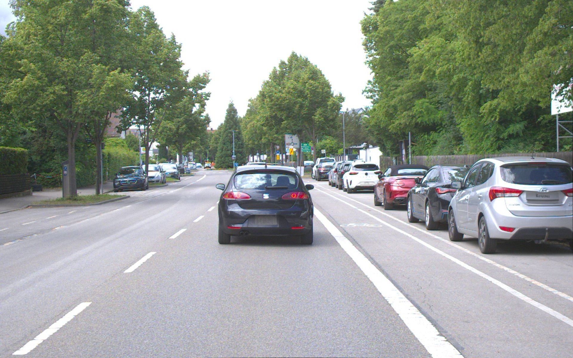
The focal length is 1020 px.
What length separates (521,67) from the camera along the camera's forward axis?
81.9ft

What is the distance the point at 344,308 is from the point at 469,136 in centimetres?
3717

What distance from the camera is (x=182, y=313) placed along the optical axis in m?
10.2

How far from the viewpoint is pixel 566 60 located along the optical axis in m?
20.8

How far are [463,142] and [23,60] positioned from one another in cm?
1986

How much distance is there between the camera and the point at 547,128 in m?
38.9

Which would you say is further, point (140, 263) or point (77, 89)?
point (77, 89)

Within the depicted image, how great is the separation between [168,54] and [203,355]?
118 ft

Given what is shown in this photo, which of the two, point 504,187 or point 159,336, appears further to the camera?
point 504,187

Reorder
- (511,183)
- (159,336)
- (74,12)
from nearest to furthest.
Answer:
1. (159,336)
2. (511,183)
3. (74,12)

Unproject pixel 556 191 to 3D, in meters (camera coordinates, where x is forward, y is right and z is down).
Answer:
(16.34, 4.34, 0.26)

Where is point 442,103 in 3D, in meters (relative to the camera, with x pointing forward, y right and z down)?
(53.03, 8.18, -3.68)

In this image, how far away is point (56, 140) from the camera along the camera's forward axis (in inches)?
2591

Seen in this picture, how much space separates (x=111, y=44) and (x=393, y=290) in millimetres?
32010

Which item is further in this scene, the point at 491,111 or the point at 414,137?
the point at 414,137

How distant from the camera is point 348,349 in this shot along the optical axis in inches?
330

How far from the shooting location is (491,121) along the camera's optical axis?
39.5m

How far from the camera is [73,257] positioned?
16.4m

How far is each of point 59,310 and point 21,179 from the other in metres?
37.3

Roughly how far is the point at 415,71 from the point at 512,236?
140 feet

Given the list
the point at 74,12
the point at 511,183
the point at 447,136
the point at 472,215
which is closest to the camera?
the point at 511,183

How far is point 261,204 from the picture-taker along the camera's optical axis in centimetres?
1749

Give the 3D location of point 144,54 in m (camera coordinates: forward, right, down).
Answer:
(40.77, -5.57, -4.80)
